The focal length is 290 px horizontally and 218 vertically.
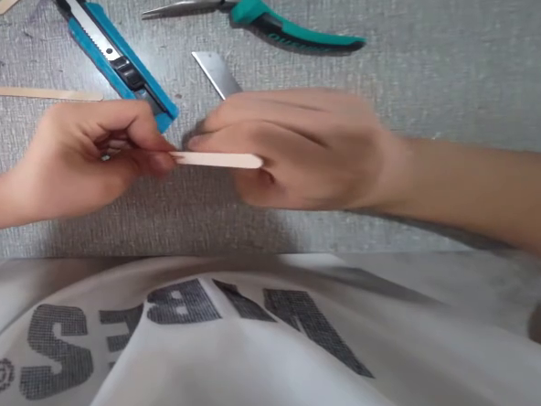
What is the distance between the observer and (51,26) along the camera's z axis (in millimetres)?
155

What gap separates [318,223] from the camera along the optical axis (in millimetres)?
306

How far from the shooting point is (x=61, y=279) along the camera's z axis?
219mm

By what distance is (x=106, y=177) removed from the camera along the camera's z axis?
0.139 meters

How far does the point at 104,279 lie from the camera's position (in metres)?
0.212

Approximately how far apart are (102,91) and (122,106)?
8.4 centimetres

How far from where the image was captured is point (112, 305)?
214mm

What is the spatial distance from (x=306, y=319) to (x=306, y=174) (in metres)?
0.138

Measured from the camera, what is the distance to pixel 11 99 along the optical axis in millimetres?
161

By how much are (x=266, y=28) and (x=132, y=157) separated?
15.8 centimetres

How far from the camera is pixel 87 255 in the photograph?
0.787 ft

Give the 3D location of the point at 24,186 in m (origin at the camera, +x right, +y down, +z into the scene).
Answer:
(-0.119, -0.005, 0.127)

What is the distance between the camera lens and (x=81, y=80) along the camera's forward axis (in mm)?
180

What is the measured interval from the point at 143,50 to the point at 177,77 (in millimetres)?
38

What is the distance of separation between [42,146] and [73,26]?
0.434 ft

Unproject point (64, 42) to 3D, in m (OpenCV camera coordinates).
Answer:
(-0.129, -0.155, 0.163)

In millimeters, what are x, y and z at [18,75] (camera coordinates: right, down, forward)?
(-168, -124, 156)
